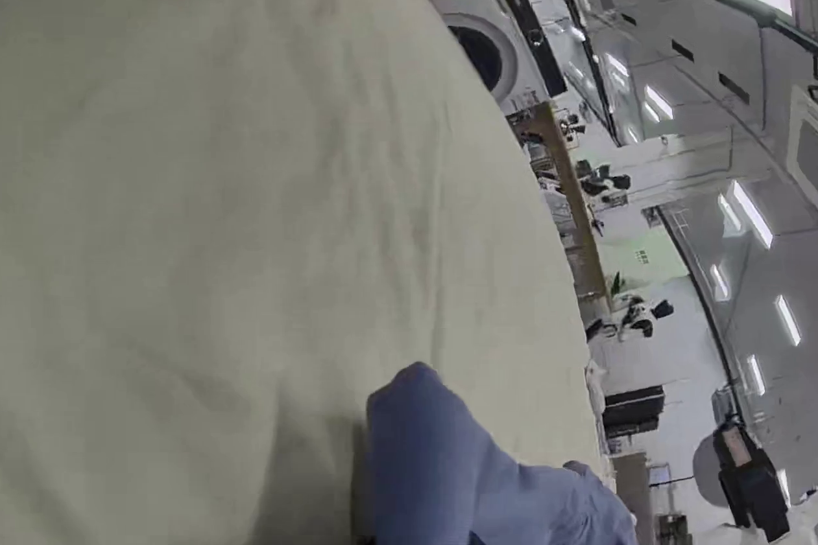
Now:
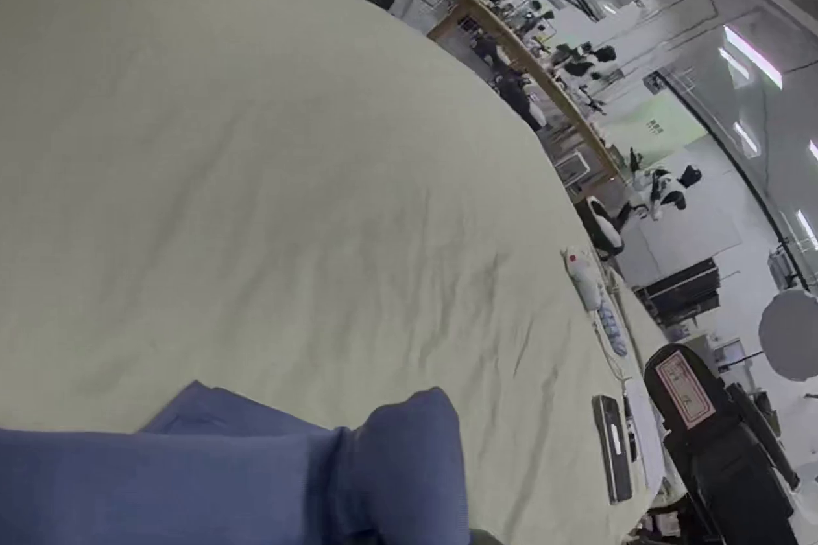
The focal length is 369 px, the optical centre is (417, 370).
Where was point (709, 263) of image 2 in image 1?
[657, 389]
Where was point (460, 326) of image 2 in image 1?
[559, 413]
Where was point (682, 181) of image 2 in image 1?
[655, 312]
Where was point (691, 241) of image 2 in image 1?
[646, 367]
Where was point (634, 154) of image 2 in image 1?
[618, 278]
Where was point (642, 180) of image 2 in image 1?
[618, 303]
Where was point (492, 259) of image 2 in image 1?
[565, 367]
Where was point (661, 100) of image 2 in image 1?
[654, 233]
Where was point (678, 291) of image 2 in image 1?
[621, 409]
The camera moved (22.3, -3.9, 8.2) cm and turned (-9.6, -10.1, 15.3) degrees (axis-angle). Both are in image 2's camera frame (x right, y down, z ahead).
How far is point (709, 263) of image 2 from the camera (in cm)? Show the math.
Match in image 1: (657, 389)
Lens distortion: too large to triangulate
Depth by eye ≈ 436.9 cm
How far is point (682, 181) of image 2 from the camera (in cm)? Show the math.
Match in image 1: (655, 312)
Lens distortion: too large to triangulate
Depth by eye ≈ 297.7 cm
